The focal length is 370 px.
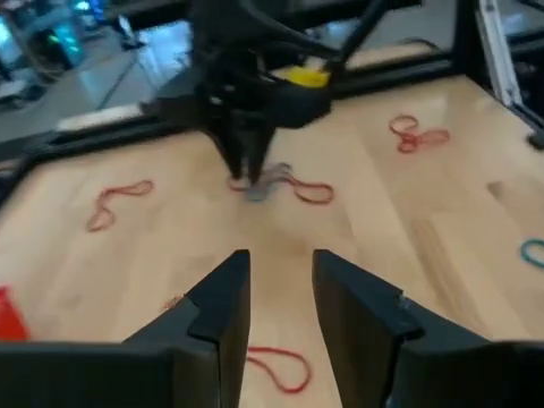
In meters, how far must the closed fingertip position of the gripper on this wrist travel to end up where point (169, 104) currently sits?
0.238

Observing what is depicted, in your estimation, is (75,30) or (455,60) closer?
(455,60)

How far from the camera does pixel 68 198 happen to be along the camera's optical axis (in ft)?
1.691

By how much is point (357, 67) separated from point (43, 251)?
1.761ft

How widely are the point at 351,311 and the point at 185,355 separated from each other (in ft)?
0.160

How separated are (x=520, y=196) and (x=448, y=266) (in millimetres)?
116

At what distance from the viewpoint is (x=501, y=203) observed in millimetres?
359

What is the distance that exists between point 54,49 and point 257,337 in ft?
16.261

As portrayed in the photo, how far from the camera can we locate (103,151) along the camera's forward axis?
608 millimetres

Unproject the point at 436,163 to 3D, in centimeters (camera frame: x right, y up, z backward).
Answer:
(18.4, 4.5, -42.1)

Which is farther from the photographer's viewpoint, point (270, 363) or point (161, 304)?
point (161, 304)

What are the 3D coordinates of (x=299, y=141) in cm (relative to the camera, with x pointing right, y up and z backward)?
(3.8, 8.7, -51.3)

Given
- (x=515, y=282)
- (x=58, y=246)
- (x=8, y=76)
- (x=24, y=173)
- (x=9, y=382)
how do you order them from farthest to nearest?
(x=8, y=76) > (x=24, y=173) > (x=58, y=246) > (x=515, y=282) > (x=9, y=382)

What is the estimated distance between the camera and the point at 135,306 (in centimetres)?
34.3

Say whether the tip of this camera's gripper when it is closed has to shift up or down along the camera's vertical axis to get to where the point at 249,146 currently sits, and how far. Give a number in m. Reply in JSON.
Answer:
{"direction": "up", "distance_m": 0.077}

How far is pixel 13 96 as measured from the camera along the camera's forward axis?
11.843ft

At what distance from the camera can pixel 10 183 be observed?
1.830ft

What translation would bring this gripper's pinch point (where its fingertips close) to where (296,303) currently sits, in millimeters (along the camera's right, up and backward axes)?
(17, -65, -205)

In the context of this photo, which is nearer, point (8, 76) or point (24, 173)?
point (24, 173)

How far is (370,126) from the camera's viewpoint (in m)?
0.505

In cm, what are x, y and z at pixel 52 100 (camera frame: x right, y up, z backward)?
(-223.4, 105.7, -360.3)

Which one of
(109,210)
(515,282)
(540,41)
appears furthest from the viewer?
(540,41)

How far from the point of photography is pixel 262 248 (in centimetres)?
37.1

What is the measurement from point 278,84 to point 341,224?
0.151 m

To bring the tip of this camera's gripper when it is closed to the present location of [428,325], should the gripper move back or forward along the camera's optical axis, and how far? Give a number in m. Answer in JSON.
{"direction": "back", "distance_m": 0.046}

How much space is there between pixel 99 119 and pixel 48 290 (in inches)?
17.12

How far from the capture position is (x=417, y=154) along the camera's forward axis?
1.444 feet
